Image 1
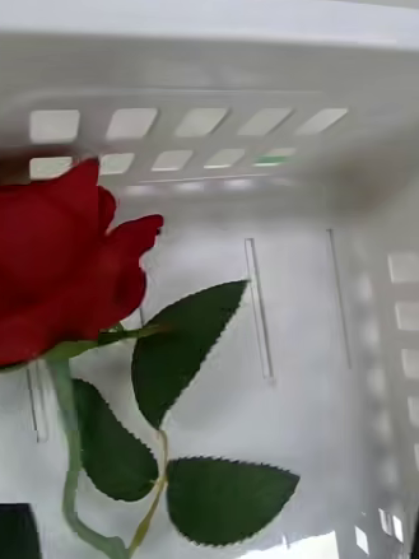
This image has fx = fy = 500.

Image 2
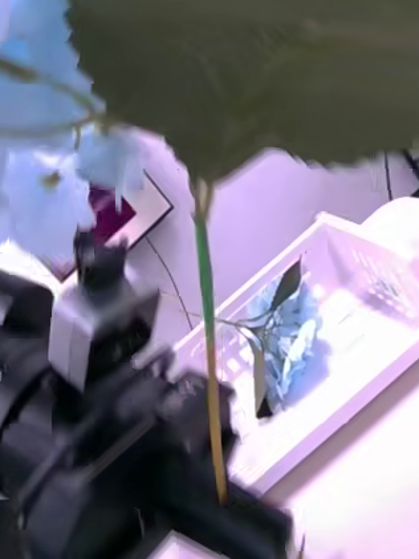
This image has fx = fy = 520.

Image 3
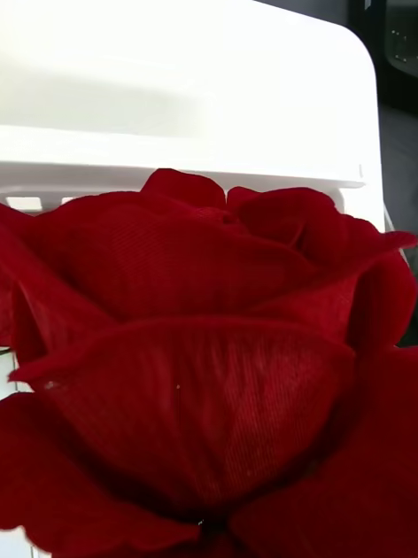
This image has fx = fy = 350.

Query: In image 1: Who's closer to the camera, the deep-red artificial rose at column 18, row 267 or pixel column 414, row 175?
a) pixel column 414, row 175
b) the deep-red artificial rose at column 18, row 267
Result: b) the deep-red artificial rose at column 18, row 267
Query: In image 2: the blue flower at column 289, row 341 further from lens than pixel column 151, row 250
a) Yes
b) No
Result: b) No
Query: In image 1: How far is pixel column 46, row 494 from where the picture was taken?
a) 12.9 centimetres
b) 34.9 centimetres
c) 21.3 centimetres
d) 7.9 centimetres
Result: c) 21.3 centimetres
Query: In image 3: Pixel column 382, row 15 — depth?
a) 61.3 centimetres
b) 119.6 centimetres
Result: b) 119.6 centimetres
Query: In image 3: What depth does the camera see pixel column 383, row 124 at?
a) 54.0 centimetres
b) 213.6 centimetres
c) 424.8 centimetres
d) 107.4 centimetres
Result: d) 107.4 centimetres
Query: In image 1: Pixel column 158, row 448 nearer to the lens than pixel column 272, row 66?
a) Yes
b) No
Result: b) No
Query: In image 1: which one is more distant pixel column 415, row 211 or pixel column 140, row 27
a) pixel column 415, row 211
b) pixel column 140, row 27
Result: a) pixel column 415, row 211
